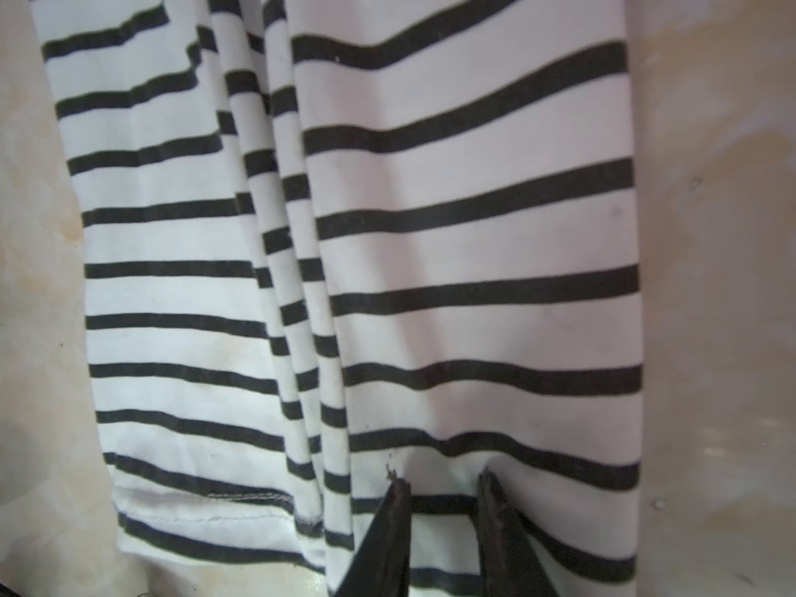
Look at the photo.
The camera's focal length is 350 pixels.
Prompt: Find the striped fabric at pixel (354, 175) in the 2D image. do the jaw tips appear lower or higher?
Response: lower

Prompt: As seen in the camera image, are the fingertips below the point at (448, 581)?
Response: no

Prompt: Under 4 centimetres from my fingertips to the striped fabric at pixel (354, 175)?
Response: no

